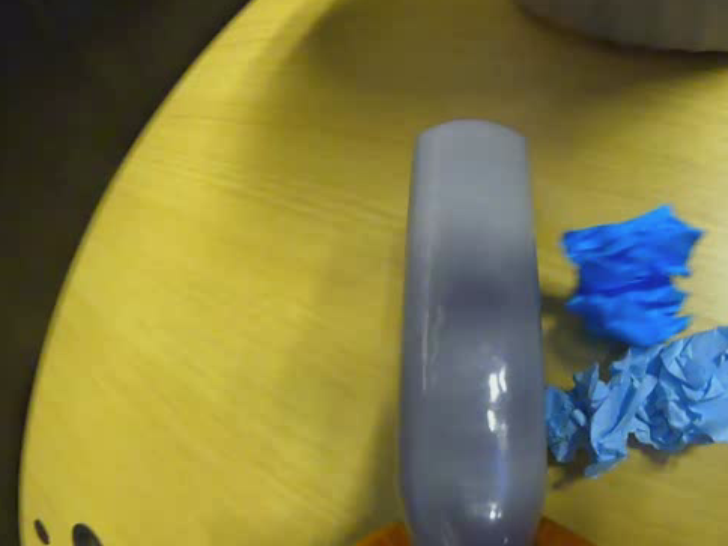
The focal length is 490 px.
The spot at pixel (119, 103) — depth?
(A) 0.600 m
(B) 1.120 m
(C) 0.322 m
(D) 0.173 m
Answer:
(C) 0.322 m
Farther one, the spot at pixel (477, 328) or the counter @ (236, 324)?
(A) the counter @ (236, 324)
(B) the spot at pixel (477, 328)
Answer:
(A) the counter @ (236, 324)
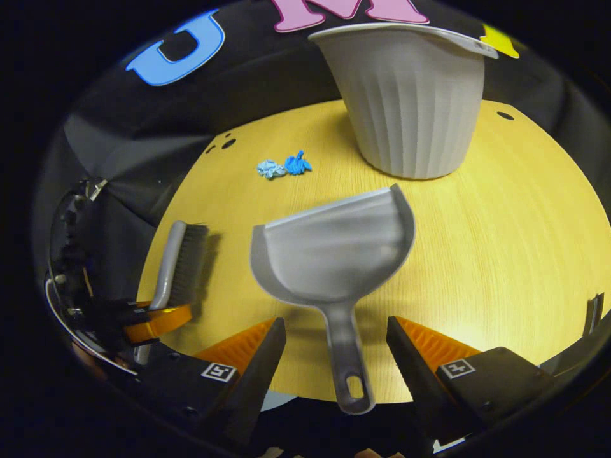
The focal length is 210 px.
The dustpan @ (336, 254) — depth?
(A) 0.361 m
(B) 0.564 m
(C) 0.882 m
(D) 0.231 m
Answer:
(D) 0.231 m
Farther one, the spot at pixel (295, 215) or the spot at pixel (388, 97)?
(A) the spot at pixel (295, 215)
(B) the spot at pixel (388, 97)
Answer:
(A) the spot at pixel (295, 215)
